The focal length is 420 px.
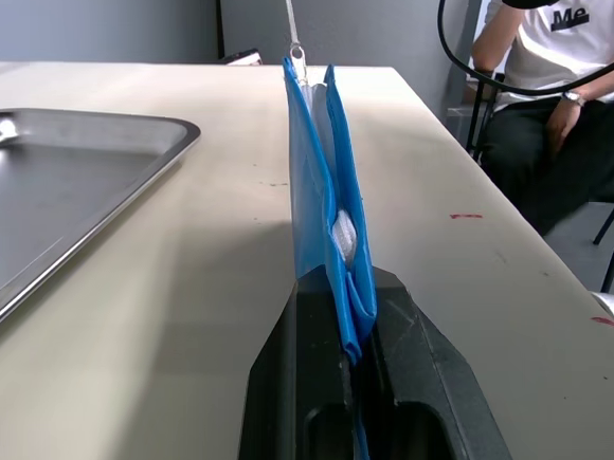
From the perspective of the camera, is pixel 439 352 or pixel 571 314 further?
pixel 571 314

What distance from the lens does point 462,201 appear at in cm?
28.2

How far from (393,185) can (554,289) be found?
0.435 feet

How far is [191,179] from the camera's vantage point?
30.6cm

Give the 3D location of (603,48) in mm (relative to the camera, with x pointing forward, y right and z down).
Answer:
(1089, 780, -478)

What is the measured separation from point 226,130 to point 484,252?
0.268 meters

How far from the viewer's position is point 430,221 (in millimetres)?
259

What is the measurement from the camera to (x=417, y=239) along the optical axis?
24.1 cm

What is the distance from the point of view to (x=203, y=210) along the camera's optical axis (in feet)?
0.870

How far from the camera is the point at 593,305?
19.0 centimetres

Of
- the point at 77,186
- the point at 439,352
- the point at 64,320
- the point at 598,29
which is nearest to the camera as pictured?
the point at 439,352

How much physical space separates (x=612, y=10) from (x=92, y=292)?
1366 millimetres

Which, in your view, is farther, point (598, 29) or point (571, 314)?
point (598, 29)

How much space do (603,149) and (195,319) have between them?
45.67 inches

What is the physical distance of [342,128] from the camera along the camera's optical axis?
0.095 meters

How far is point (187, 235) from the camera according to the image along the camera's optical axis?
0.240 metres

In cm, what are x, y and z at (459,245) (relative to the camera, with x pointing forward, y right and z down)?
(23.5, 8.7, 0.9)

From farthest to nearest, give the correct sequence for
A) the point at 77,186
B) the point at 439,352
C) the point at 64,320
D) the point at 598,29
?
the point at 598,29
the point at 77,186
the point at 64,320
the point at 439,352

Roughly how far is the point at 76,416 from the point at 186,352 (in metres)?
0.043

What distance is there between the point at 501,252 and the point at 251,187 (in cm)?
16.6

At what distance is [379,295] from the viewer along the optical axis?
7.3cm

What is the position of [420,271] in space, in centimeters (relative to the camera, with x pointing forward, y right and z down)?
(21.5, 5.9, 2.1)

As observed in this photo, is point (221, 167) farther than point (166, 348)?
Yes
